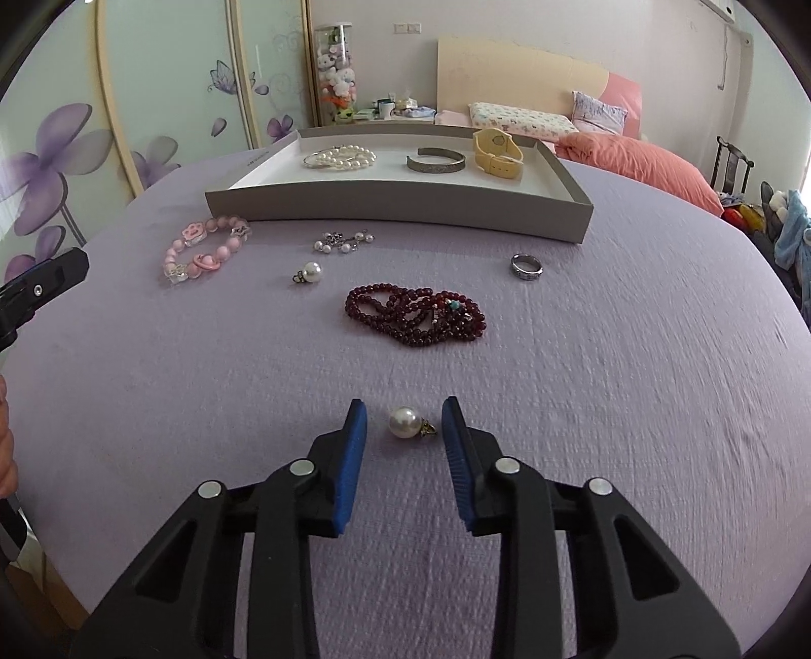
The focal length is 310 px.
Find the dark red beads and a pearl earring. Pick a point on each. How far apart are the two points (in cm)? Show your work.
Dark red beads: pixel (416, 315), depth ≈ 16.4 cm
Pearl earring: pixel (406, 422), depth ≈ 11.8 cm
Gap in the image plane ≈ 4.4 cm
Depth gap = 16.4 - 11.8 = 4.6 cm
Distance = √(gap in the image plane² + depth gap²) = √(4.4² + 4.6²) = 6.4 cm
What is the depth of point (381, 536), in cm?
9.6
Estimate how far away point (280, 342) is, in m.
0.155
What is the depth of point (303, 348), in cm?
15.2
